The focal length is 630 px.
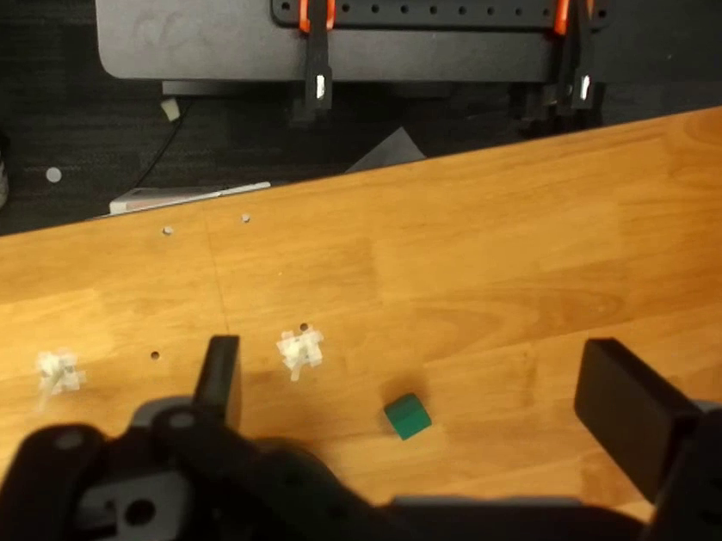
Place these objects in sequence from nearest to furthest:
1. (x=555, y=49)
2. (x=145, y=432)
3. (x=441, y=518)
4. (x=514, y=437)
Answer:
(x=441, y=518) < (x=145, y=432) < (x=555, y=49) < (x=514, y=437)

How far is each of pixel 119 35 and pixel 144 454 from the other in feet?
1.57

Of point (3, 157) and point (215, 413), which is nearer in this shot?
point (215, 413)

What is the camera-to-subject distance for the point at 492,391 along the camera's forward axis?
716mm

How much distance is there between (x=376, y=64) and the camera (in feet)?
1.82

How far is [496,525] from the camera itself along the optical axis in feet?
0.31

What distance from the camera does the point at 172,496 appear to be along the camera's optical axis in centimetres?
11.1

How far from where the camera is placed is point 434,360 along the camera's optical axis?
2.281ft

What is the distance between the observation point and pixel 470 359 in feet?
2.31

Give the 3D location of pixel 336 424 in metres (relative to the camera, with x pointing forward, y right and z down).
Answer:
(0.688, -0.027, 0.169)

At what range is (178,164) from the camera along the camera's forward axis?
130.0cm

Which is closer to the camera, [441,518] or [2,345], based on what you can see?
[441,518]

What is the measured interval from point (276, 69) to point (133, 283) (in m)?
0.26

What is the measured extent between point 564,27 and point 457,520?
55.5cm

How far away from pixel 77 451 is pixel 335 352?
22.70 inches

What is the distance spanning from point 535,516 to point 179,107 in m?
1.31

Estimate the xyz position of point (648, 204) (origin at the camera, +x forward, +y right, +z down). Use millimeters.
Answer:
(710, 300, -70)

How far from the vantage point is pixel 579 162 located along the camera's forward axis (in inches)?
27.01

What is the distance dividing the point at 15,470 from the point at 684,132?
743 millimetres

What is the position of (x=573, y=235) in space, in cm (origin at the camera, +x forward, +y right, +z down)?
(69.9, 22.2, -3.7)

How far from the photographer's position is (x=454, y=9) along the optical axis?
0.55 m

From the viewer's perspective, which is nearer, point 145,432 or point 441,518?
point 441,518

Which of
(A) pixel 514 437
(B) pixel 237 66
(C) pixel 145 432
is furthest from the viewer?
(A) pixel 514 437
